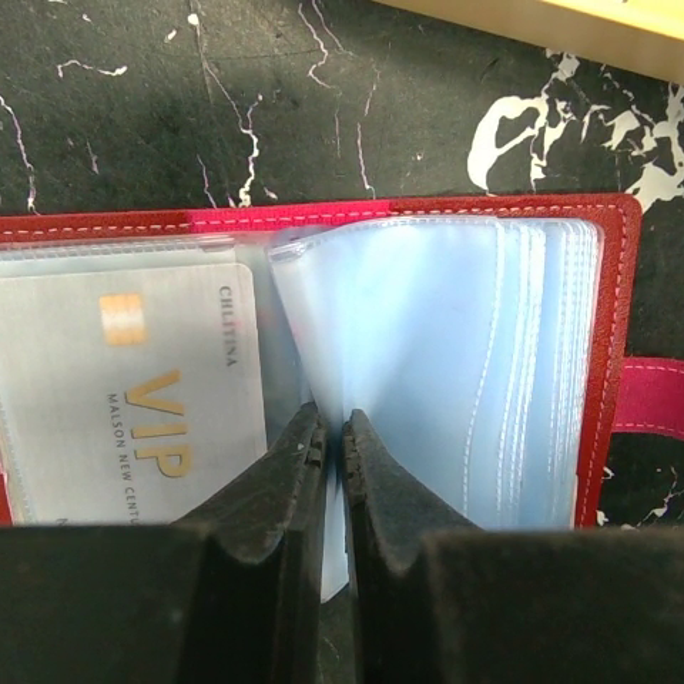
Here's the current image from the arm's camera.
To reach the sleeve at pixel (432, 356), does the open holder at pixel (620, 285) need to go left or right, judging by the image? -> Left
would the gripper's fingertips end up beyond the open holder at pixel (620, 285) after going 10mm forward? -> No
